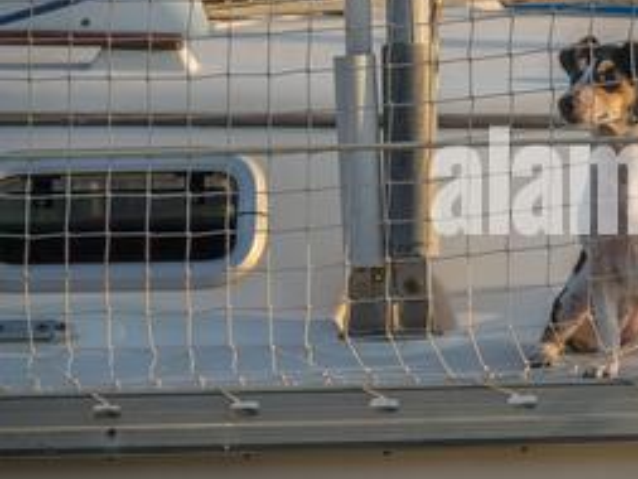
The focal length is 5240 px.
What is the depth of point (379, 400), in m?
11.336
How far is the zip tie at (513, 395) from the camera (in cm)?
1135.2
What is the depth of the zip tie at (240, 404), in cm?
1135.9
